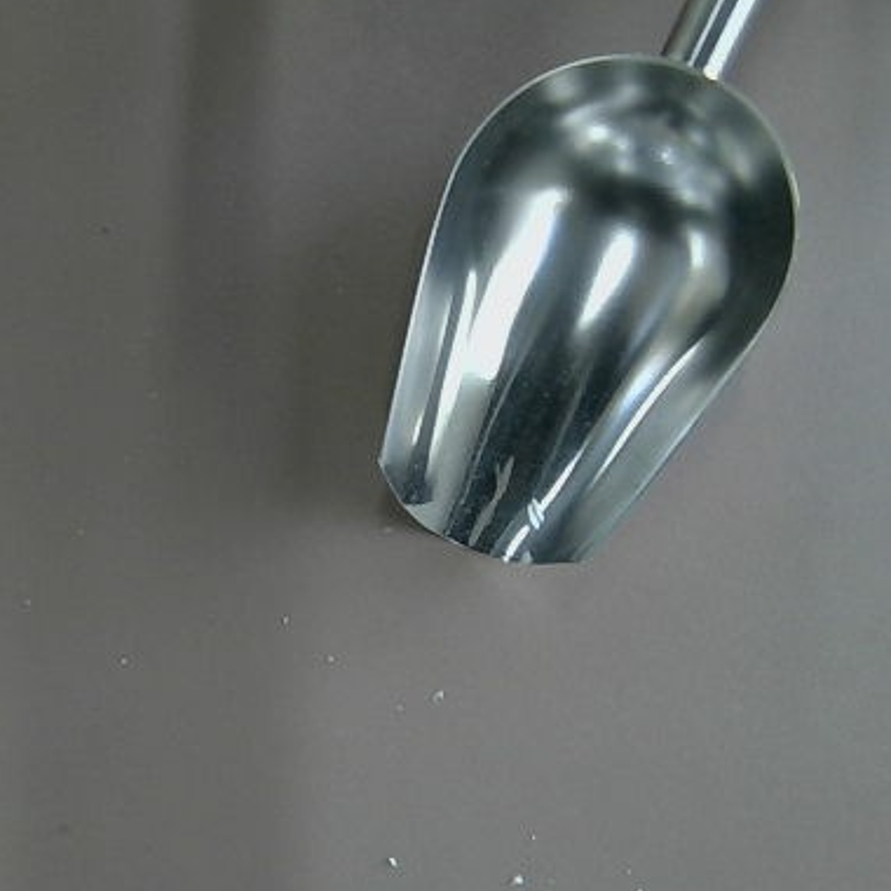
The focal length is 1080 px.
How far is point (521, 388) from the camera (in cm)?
32.0
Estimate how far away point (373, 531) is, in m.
0.343
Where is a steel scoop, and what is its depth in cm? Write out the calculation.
Position in the image: (592, 336)
Edges: (523, 564), (671, 28)
Size in the image = sqrt((671 - 523)^2 + (564 - 28)^2) = 556 px
Real size ≈ 15.6 cm
Depth = focal length * real size / size in the image = 1080 * 15.6 / 556 = 30.3 cm
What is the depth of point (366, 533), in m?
0.343
